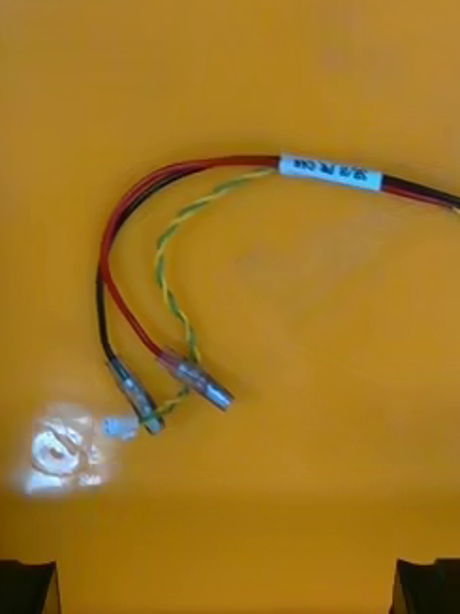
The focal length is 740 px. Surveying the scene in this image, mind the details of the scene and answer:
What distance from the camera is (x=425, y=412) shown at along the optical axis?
0.196 m

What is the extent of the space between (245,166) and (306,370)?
0.183 feet

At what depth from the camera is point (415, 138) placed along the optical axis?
0.168 metres

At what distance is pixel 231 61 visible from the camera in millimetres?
165

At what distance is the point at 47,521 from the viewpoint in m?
0.219

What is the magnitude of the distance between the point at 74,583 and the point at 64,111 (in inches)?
5.43

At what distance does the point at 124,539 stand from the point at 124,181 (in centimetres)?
10.5

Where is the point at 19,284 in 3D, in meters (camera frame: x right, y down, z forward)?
(-0.054, -0.006, 0.191)

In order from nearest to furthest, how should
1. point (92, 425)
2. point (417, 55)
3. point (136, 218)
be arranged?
point (417, 55) < point (136, 218) < point (92, 425)

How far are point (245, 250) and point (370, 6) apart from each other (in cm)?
6.4

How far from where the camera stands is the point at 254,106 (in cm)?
16.9

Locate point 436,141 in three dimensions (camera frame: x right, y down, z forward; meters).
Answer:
(0.048, -0.038, 0.168)

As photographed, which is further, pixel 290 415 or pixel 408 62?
pixel 290 415

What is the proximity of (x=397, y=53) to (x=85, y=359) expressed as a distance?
11.0 cm

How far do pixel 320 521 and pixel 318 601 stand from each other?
0.089ft

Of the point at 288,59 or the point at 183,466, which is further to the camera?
the point at 183,466

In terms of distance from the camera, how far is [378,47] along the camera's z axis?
16.1 cm

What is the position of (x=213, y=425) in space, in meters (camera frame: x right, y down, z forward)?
(-0.005, 0.031, 0.203)

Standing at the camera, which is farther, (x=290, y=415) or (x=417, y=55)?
(x=290, y=415)

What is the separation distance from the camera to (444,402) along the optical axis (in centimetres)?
19.5

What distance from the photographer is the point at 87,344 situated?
19.6cm

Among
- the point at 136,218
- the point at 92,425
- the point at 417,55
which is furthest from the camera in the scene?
the point at 92,425

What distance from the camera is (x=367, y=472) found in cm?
20.4
